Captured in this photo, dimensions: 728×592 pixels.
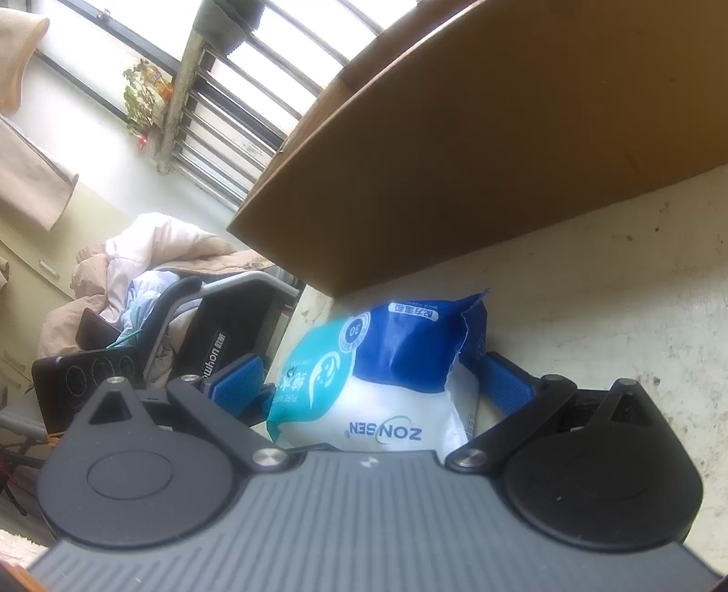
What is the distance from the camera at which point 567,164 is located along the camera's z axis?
0.14m

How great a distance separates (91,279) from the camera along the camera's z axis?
556 mm

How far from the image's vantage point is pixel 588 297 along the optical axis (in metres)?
0.14

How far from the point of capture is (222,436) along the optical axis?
0.208ft

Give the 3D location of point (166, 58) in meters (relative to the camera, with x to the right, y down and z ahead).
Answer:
(-0.756, -0.835, 0.925)

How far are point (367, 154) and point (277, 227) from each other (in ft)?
0.36

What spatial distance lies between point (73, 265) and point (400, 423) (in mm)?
1249

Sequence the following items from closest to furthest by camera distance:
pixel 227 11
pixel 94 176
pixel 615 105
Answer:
pixel 615 105
pixel 227 11
pixel 94 176

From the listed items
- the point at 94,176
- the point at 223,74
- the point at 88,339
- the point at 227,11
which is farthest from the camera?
the point at 94,176

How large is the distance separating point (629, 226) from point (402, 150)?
0.13 m

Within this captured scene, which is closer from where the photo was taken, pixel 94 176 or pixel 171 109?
pixel 171 109

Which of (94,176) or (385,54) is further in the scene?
(94,176)

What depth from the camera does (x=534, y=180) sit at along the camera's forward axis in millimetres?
155

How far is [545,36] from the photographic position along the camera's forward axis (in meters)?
0.09

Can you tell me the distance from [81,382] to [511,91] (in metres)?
0.28

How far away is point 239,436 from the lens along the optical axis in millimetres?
65

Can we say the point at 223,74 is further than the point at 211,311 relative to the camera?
Yes

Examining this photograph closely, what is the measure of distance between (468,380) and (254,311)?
22.21 inches

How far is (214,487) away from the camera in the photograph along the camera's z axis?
1.81 inches

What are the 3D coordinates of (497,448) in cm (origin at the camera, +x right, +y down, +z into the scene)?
(2.7, 3.5, 6.0)

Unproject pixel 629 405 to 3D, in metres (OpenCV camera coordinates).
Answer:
(0.075, 0.036, 0.070)

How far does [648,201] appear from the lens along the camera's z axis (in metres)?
0.13

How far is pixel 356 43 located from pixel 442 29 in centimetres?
70.6
